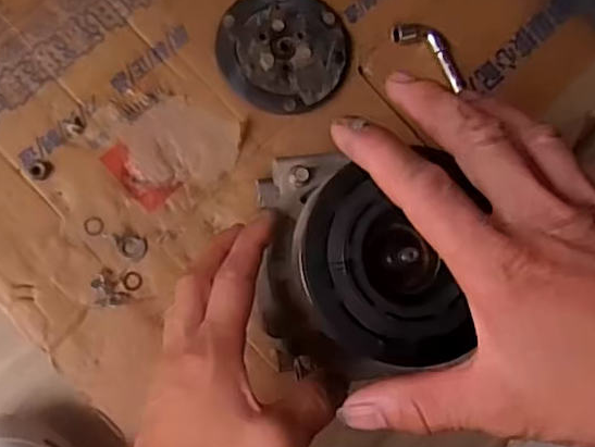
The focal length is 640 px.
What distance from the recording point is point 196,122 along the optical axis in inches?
19.17

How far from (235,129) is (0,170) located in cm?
17.5

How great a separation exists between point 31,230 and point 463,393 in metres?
0.33

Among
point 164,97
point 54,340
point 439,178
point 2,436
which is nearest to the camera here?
point 439,178

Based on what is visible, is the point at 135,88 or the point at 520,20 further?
the point at 520,20

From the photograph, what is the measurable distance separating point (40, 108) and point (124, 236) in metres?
0.11

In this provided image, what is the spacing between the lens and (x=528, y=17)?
0.54m

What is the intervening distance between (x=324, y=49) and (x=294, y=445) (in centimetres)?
31.9

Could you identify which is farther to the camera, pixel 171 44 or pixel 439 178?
pixel 171 44

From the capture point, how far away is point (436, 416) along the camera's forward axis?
0.25m

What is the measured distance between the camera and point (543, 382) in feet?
0.76

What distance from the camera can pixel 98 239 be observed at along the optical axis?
18.14 inches

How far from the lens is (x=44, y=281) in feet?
1.46

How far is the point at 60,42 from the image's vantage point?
47.8 cm

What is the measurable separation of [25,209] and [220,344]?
0.763ft

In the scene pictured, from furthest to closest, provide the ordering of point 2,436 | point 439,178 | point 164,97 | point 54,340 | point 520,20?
point 520,20, point 164,97, point 54,340, point 2,436, point 439,178

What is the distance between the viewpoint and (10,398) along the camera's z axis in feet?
1.46

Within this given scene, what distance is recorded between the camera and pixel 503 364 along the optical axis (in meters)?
0.24

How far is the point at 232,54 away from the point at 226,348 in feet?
0.89

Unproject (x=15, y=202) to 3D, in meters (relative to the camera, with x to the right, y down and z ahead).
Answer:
(-0.203, -0.015, 0.450)

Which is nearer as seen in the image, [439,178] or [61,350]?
[439,178]

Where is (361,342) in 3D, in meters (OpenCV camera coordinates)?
(0.030, 0.056, 0.306)

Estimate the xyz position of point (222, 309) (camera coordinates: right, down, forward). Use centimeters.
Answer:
(-3.6, 4.2, 30.8)
